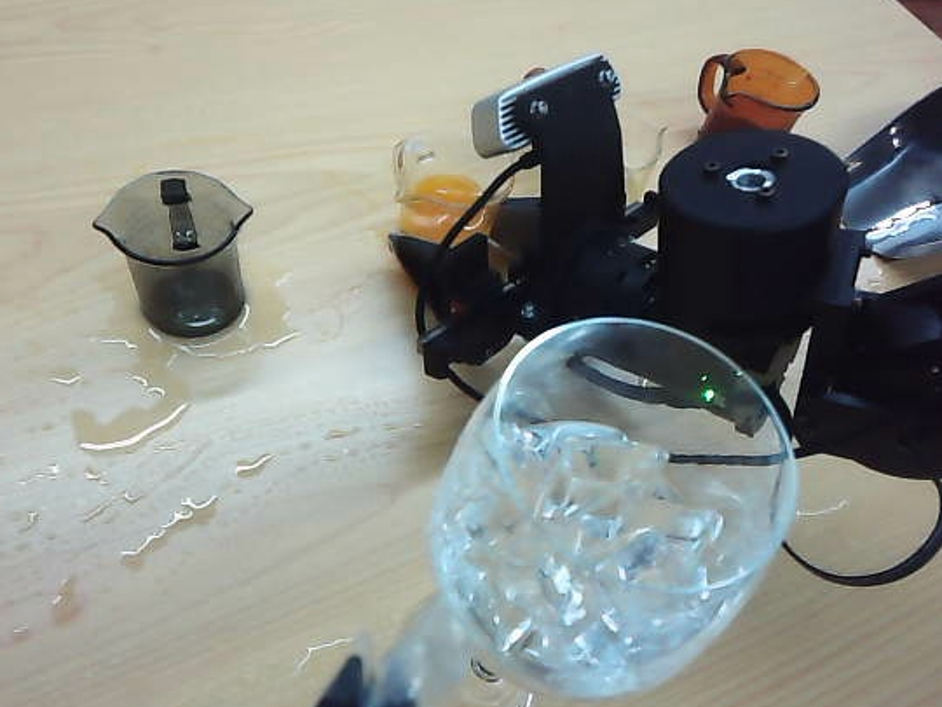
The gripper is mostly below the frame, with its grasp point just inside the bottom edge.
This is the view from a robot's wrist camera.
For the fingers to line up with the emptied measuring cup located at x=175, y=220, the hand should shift 5 in to the left.
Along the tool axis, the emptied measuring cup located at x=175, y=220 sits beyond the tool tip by 12 in.
